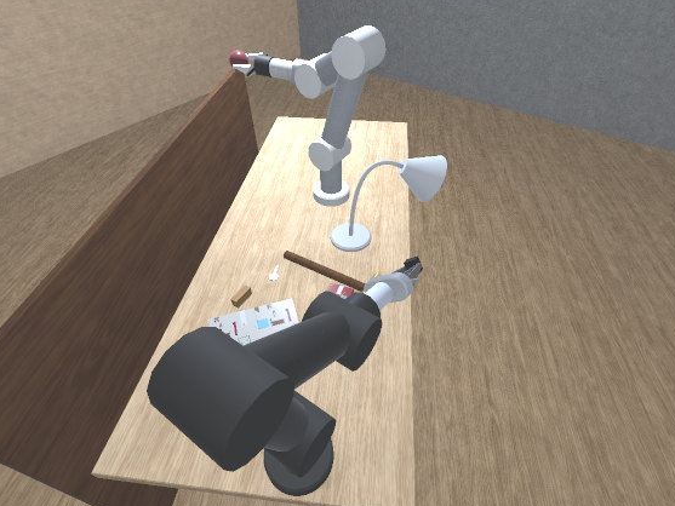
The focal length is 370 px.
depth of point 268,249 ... 110.6 cm
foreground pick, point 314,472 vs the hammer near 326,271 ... Point 314,472
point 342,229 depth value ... 114.0 cm
